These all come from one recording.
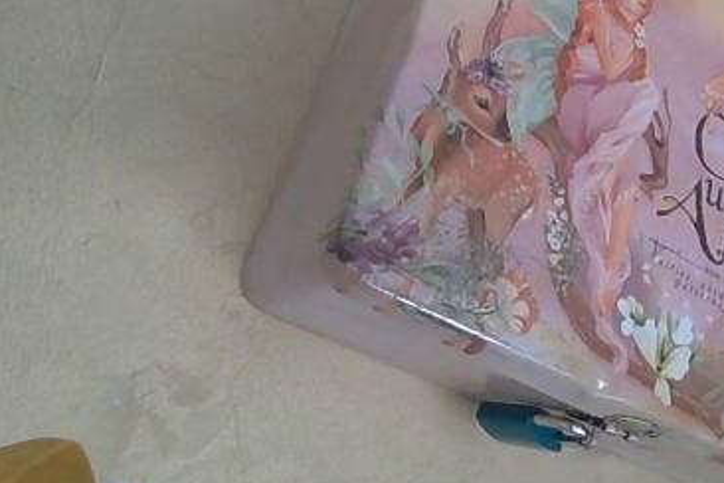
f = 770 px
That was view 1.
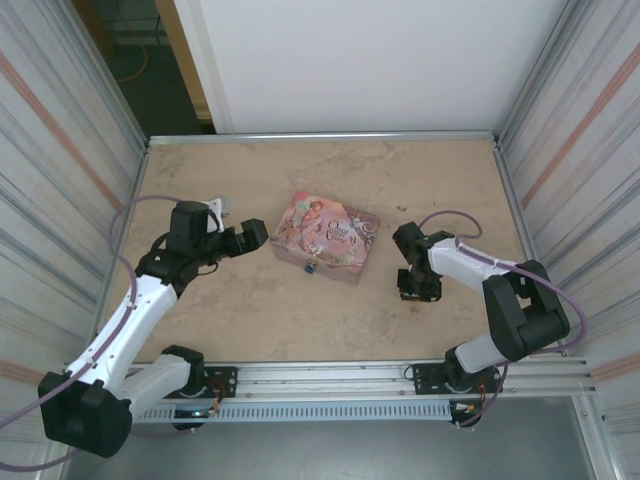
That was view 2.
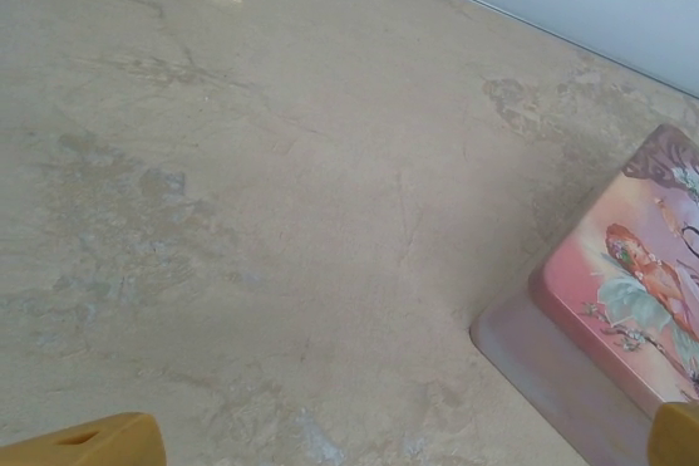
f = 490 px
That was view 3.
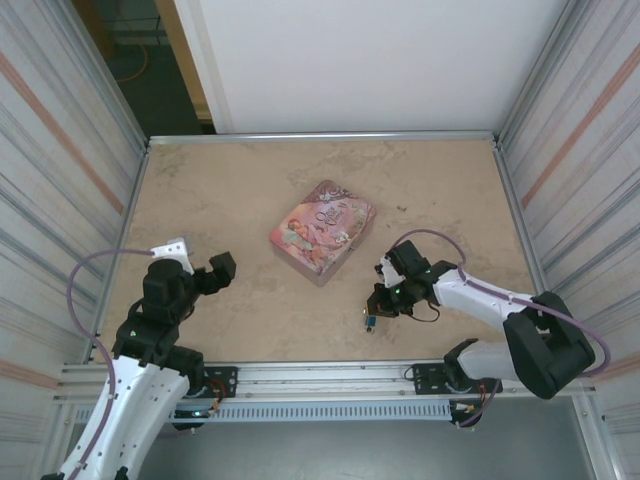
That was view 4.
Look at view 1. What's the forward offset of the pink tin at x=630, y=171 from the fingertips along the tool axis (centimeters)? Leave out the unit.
17.2

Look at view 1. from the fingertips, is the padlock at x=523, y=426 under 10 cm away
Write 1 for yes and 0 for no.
0

